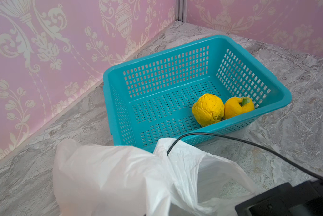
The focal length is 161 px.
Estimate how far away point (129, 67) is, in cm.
43.0
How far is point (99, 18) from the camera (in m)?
0.49
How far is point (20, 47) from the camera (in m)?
0.38
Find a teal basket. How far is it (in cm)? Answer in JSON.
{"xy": [163, 54], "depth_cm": 43.2}
